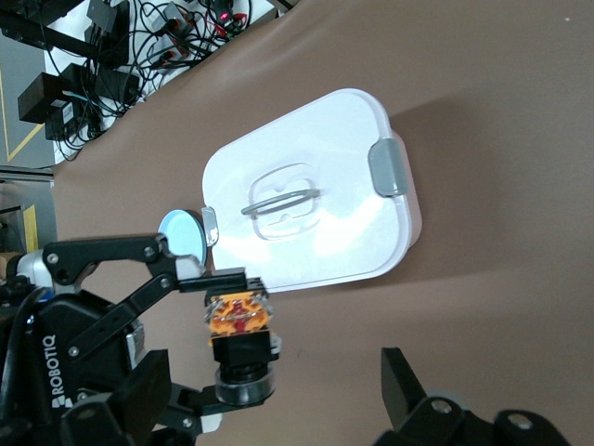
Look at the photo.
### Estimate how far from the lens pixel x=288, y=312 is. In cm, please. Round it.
69 cm

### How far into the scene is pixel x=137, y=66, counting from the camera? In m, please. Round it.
0.96 m

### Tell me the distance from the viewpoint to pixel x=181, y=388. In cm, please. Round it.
20 cm

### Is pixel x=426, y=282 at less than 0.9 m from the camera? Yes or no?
Yes

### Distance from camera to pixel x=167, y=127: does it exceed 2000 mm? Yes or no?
No

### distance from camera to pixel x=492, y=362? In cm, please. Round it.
49 cm

